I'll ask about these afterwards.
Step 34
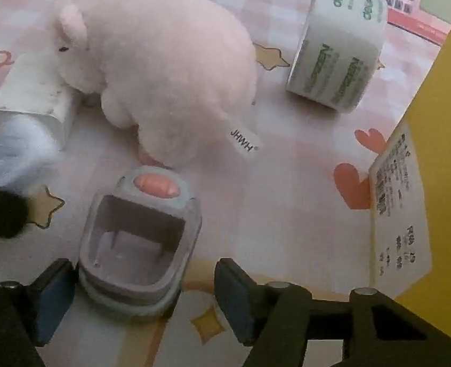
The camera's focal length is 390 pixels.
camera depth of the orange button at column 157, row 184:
5.5 in
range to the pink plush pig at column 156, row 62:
6.5 in
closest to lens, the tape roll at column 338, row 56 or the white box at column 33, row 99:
the white box
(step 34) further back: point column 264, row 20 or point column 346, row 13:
point column 264, row 20
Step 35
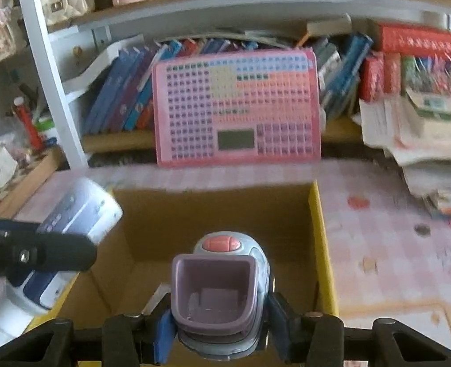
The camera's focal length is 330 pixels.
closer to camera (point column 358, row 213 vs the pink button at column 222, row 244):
the pink button at column 222, row 244
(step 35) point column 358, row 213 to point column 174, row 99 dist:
15.7 in
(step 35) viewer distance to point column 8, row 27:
21.8 in
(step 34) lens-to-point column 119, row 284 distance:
4.5 in
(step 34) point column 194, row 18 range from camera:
6.6 in
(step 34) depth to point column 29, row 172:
5.6 in
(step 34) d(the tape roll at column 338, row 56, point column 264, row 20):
5.5 in
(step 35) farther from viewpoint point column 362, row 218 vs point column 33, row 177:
point column 33, row 177
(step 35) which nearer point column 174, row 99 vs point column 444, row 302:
point column 444, row 302
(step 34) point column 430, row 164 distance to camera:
6.4 in
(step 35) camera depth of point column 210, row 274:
5.0 in
